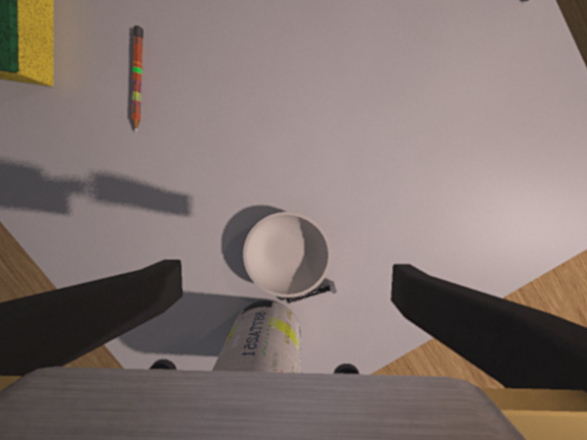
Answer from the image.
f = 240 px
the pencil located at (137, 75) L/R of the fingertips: left
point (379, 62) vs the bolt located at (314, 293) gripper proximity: bolt located at (314, 293)
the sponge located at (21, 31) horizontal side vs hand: left
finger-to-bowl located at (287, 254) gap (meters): 0.135
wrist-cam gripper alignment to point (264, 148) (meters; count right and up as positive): -0.031, 0.088
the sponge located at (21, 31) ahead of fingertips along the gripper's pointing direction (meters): 0.099
